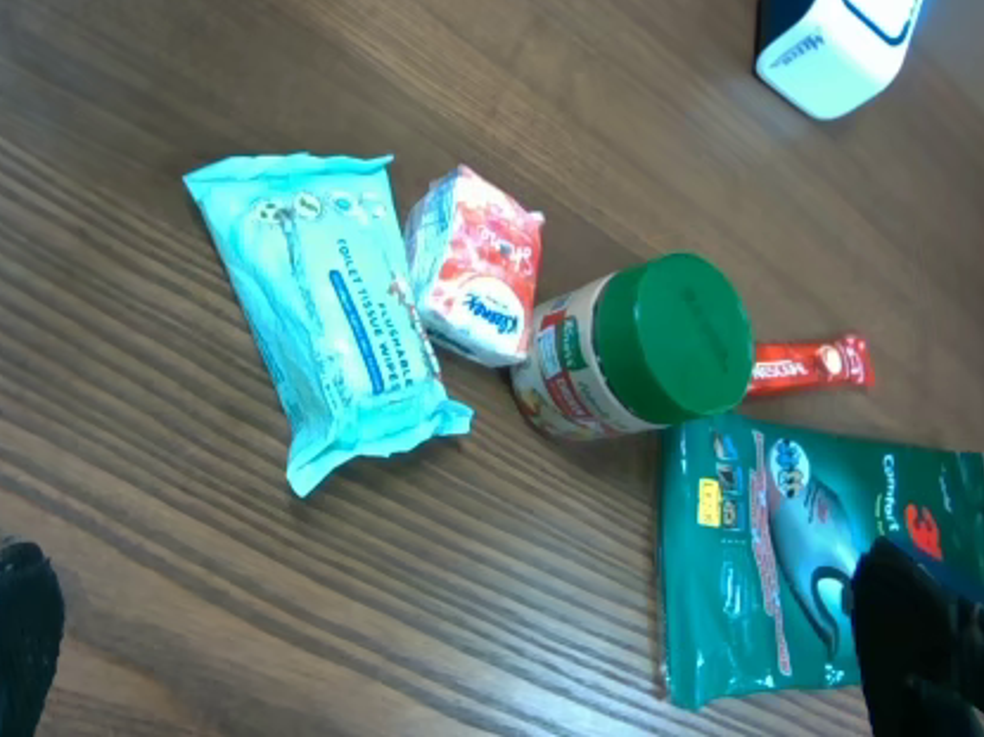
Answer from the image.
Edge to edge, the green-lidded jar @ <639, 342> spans 6.1 cm.
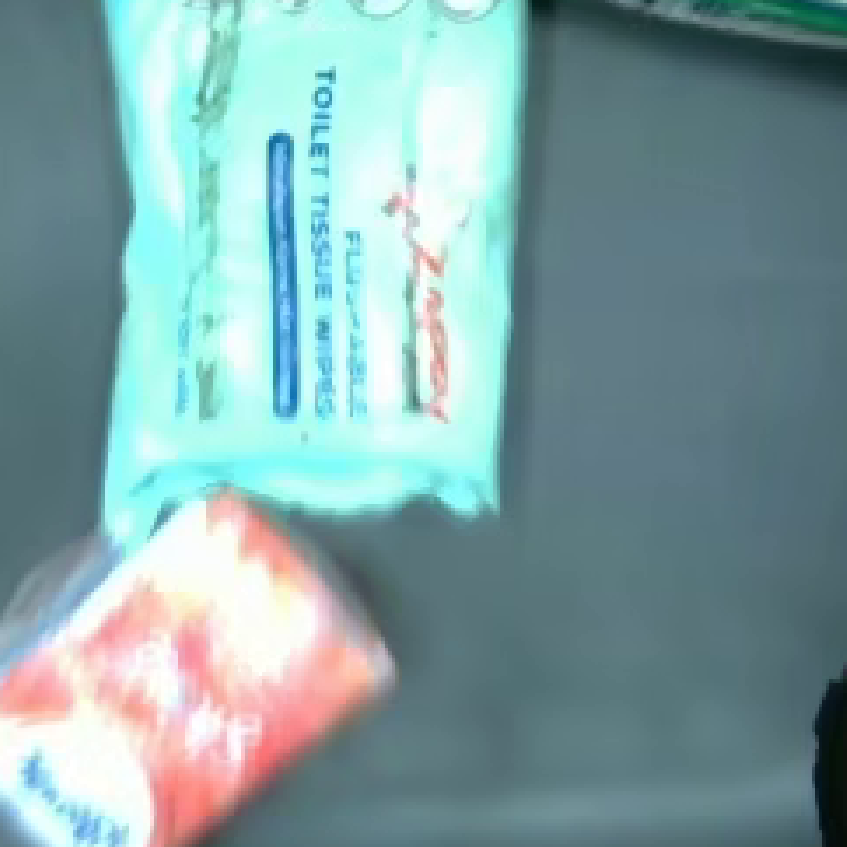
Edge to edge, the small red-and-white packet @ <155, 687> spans 7.7 cm.
